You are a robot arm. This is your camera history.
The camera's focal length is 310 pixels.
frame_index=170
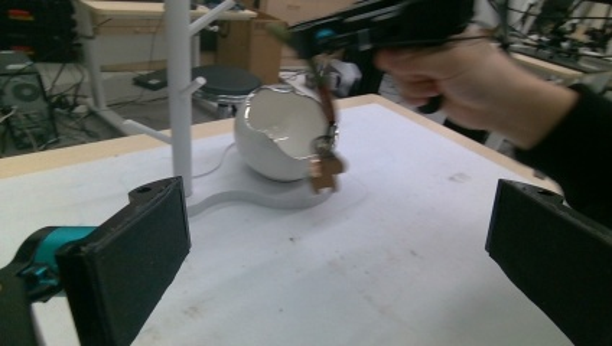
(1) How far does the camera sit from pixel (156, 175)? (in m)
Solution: about 0.41 metres
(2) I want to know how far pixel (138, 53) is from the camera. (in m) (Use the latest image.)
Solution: about 1.78 metres
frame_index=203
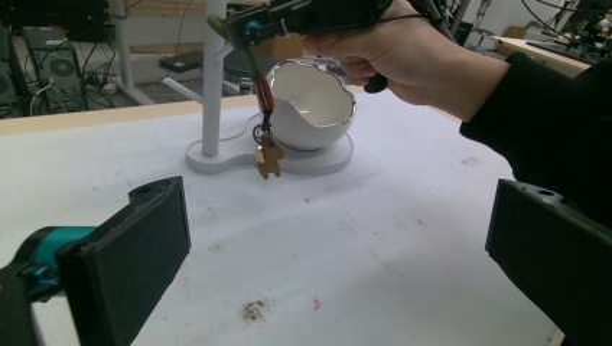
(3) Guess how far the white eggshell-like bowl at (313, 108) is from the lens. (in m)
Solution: about 0.48 metres
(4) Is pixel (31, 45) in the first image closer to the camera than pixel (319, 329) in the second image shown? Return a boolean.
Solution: false
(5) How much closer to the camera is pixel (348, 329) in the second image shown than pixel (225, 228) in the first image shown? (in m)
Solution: 0.09 metres
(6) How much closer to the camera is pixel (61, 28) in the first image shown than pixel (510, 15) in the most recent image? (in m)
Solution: 2.07 metres
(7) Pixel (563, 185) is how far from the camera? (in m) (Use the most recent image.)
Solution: about 0.24 metres
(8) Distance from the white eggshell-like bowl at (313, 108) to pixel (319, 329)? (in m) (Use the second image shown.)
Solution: about 0.32 metres
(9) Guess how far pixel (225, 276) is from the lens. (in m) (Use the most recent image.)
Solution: about 0.28 metres
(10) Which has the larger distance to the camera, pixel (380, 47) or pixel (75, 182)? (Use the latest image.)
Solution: pixel (75, 182)
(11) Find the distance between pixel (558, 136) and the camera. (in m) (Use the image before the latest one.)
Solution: about 0.25 metres
